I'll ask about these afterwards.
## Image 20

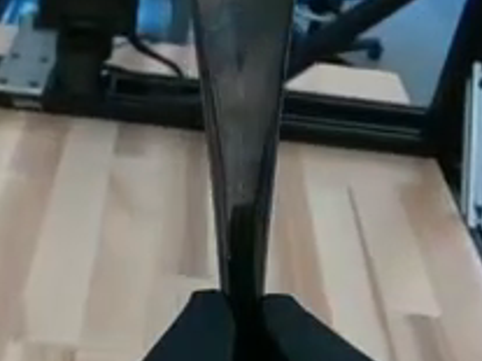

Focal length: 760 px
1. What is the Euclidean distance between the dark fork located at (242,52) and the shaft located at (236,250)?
2.7 centimetres.
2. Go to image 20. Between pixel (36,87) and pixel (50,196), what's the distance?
14.9 centimetres.
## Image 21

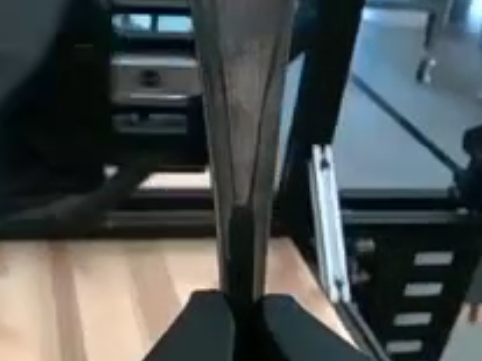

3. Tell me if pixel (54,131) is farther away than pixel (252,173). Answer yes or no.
Yes.
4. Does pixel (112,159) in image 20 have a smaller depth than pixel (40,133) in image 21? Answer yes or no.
No.
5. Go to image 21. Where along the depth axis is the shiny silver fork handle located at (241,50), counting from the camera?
10.6 centimetres.
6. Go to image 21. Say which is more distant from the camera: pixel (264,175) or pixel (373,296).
Pixel (373,296).
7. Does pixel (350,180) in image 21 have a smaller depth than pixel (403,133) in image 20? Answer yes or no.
No.
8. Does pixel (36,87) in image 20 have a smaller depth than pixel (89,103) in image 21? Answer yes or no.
No.
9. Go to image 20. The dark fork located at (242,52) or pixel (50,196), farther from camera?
Pixel (50,196).
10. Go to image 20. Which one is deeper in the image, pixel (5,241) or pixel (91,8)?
Pixel (91,8).
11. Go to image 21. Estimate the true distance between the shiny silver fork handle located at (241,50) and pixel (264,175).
1.8 centimetres.
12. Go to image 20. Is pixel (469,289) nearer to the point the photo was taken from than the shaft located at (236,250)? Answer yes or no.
No.
